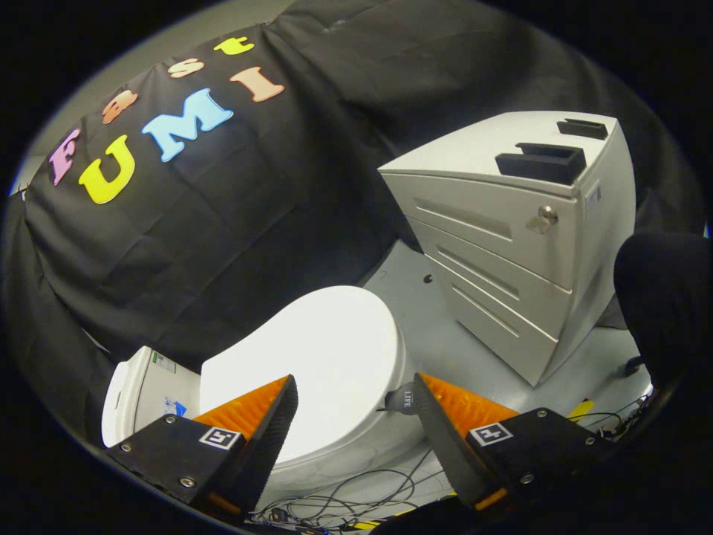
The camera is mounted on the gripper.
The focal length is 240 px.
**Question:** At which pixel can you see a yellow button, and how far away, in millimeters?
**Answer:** Not found

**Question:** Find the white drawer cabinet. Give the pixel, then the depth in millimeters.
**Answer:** x=515, y=245, 229 millimetres

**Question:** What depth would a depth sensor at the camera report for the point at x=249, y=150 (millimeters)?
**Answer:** 847 millimetres

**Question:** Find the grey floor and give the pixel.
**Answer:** x=448, y=342

